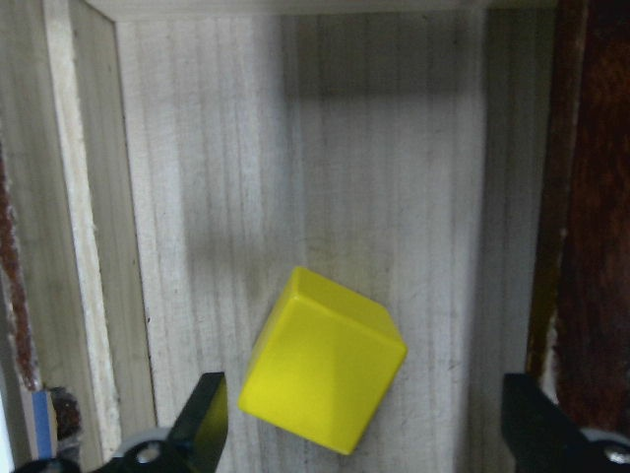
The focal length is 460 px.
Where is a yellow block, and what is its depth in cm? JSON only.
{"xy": [329, 354], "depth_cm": 16.8}
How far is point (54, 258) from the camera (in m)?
0.15
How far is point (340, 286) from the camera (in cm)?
21.0
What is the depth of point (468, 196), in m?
0.21
